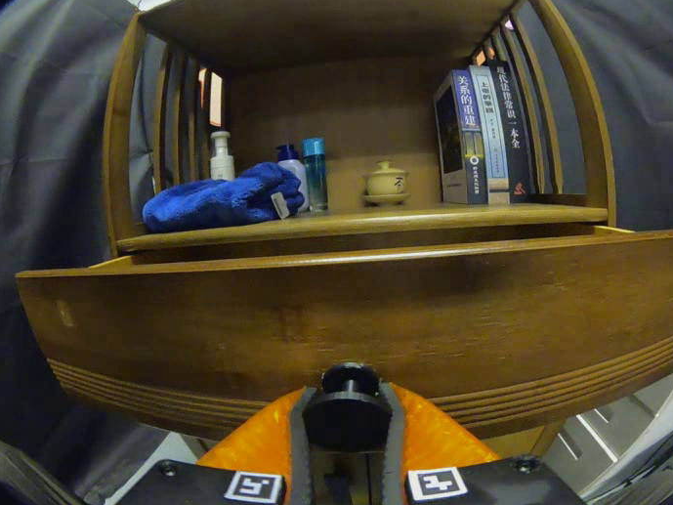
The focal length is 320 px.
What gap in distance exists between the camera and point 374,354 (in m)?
0.157

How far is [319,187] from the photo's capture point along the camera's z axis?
58.6 cm

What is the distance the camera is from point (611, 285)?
13.9 centimetres

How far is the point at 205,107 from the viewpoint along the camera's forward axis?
21.49 inches

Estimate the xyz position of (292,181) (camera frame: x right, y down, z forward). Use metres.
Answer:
(-0.067, -0.123, 0.468)

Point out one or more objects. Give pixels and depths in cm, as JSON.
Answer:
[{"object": "rumpled blue towel", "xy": [223, 197], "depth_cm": 33.4}, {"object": "cabinet", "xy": [115, 142], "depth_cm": 31.1}, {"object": "small lidded teacup", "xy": [386, 183], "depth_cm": 55.7}, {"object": "countertop", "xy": [400, 219], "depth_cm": 28.8}, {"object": "drawer", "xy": [359, 326], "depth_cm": 15.4}]

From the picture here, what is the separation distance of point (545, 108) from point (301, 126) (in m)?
0.493

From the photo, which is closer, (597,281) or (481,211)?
(597,281)

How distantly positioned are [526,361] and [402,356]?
0.077 metres

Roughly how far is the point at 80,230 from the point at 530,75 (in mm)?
1186

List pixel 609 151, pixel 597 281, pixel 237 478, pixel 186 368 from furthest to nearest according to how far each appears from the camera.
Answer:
pixel 609 151
pixel 186 368
pixel 597 281
pixel 237 478

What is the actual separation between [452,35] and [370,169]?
0.384m

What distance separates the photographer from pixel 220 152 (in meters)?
0.569

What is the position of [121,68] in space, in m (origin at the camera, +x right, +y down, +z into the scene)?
(-0.294, -0.287, 0.284)

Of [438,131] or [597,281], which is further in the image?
[438,131]

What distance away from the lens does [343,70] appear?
61.5 cm

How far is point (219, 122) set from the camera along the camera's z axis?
619 mm

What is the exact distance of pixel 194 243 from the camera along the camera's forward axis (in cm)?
32.6
